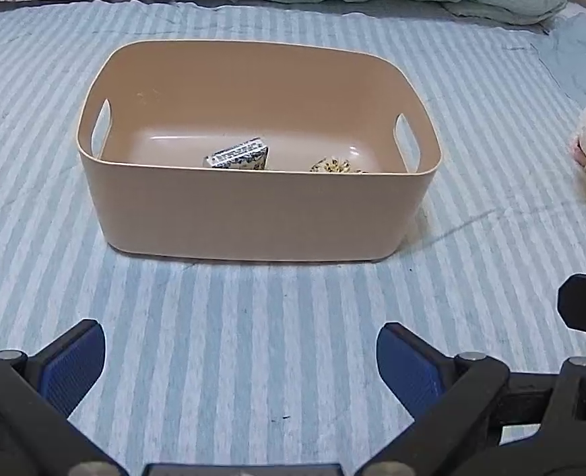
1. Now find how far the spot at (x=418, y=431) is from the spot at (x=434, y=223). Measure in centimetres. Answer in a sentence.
The segment joining the spot at (x=434, y=223) and the spot at (x=418, y=431) has a length of 43.6 cm.
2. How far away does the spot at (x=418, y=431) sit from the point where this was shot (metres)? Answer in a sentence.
From the viewpoint of this photo, the spot at (x=418, y=431) is 0.073 m away.
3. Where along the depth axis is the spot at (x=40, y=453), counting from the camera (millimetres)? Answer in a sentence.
The range from the camera to the spot at (x=40, y=453) is 62 mm.
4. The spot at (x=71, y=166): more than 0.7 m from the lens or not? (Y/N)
N.
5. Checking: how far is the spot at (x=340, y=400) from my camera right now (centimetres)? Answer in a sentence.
The z-distance from the camera to the spot at (x=340, y=400) is 35.8 cm.
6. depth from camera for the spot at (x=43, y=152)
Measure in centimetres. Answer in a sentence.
The spot at (x=43, y=152) is at a depth of 49.4 cm.
